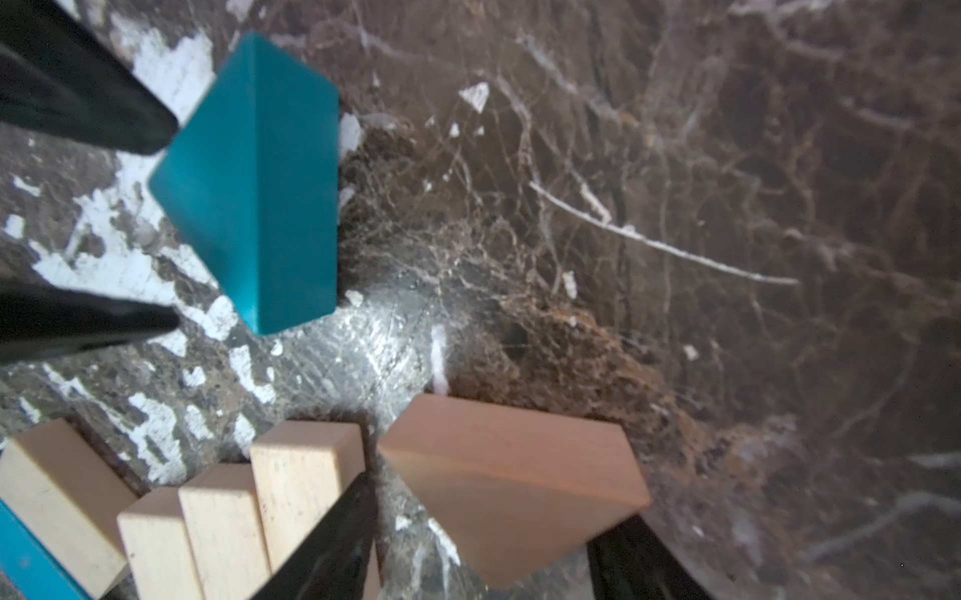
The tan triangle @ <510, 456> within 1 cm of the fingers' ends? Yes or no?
No.

